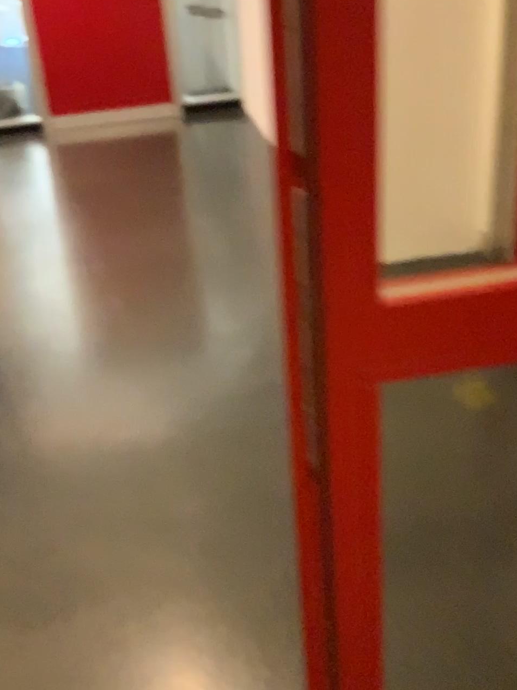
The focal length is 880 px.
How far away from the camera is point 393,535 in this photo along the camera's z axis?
2251mm

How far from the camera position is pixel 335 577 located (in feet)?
3.57

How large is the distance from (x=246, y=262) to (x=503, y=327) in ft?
10.1

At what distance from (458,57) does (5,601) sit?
2.63 metres

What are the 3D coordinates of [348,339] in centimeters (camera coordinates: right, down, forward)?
(9, -1, 91)

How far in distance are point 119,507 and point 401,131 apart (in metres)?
1.96

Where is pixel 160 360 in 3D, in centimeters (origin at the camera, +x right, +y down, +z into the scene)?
(-35, 6, 317)

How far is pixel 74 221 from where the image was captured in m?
4.59

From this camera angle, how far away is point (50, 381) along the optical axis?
10.1ft

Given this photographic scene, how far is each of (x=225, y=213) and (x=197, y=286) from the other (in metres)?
1.04

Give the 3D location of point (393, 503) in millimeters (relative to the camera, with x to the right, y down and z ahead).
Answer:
(364, 428, 2388)

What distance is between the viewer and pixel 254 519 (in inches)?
91.4

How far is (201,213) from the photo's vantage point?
4.68m

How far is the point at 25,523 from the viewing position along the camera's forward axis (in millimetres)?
2380

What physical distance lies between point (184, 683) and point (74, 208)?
11.1 feet

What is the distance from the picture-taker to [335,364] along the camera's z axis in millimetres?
935

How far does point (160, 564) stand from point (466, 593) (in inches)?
29.3

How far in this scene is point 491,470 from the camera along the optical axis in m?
2.49
